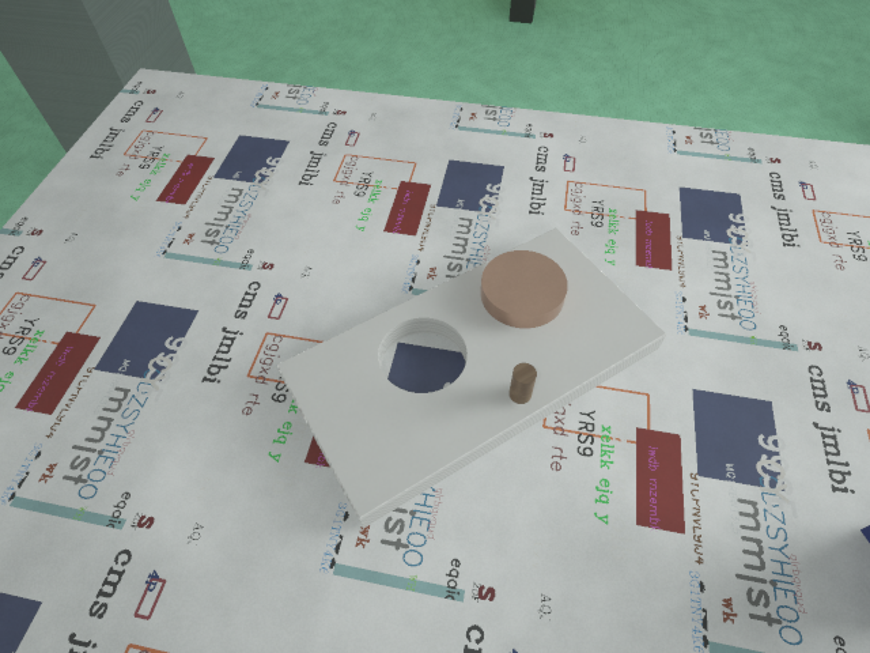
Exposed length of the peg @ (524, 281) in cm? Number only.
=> 1.1
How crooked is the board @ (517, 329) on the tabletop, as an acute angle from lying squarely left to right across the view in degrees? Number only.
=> 32
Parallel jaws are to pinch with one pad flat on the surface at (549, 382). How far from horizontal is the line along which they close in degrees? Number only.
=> 90
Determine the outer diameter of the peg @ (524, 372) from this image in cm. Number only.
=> 1.1
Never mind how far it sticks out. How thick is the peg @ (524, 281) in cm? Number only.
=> 4.6
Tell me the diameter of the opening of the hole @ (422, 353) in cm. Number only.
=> 4.6
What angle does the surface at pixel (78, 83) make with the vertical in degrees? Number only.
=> 0
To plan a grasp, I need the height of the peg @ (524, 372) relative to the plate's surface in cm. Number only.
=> 2.0
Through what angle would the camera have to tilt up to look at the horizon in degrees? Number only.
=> 55
